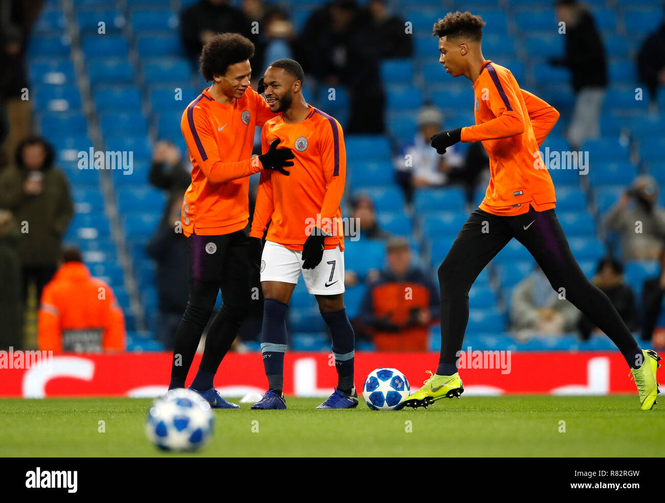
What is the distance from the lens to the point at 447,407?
22.8ft

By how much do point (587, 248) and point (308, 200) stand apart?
266 inches

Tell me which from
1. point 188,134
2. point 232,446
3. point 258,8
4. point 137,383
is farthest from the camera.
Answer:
point 258,8

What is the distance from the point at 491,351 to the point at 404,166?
326 centimetres

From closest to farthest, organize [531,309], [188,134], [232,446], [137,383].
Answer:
1. [232,446]
2. [188,134]
3. [137,383]
4. [531,309]

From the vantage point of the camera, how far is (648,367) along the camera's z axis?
6.28 metres

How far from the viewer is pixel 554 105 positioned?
14117 millimetres

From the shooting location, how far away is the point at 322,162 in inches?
257

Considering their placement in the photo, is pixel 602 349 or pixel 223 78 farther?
pixel 602 349

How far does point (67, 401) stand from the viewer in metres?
8.16

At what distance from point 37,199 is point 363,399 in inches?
190

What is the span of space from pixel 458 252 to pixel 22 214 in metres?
5.87

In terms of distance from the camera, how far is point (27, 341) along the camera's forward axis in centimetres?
1095

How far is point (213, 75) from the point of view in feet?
21.7

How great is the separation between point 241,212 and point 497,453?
2850mm

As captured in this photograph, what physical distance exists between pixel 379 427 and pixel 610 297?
5.37 meters

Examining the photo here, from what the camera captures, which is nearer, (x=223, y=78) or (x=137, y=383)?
(x=223, y=78)

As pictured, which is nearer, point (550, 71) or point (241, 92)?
point (241, 92)

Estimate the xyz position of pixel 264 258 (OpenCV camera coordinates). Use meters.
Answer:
(-0.44, 0.05, 6.58)

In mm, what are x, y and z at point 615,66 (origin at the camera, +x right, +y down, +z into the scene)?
(4158, -2721, 14883)

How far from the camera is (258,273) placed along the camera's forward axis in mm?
7707

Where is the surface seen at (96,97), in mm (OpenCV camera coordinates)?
(-3195, -2092, 13719)
